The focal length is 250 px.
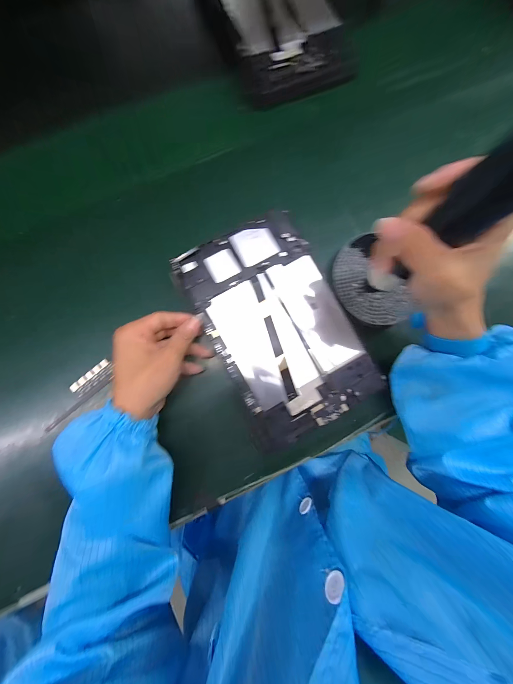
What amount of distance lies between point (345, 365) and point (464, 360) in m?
0.106

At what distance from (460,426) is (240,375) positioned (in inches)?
8.83

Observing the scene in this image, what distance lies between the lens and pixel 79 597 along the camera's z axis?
0.684 ft

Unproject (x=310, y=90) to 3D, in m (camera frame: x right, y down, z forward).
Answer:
(0.074, -0.343, 0.345)

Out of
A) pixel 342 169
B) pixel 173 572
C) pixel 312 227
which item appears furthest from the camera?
pixel 312 227

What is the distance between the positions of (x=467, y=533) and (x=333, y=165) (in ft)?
1.649

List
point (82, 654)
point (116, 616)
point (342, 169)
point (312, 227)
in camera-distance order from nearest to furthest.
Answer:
point (82, 654) < point (116, 616) < point (342, 169) < point (312, 227)

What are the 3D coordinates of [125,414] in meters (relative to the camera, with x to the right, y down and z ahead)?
(-0.113, 0.062, 0.218)

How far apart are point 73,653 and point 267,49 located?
0.648m

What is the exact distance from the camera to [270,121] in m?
0.418

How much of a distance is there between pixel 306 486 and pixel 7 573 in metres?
0.345

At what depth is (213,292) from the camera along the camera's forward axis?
11.28 inches

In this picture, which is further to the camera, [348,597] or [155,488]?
[155,488]

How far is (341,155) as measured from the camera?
408 millimetres

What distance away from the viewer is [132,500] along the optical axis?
0.698 feet

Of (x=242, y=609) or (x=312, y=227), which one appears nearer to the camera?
(x=242, y=609)

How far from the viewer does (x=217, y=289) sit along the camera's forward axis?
0.288 metres

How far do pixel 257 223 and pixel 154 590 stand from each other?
1.280ft

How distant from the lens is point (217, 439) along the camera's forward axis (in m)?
0.329

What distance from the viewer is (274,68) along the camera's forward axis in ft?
1.075

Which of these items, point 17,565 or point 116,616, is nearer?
point 116,616

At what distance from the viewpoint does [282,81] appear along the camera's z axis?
1.097ft

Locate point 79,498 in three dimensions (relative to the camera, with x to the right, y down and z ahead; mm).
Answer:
(-141, 124, 201)
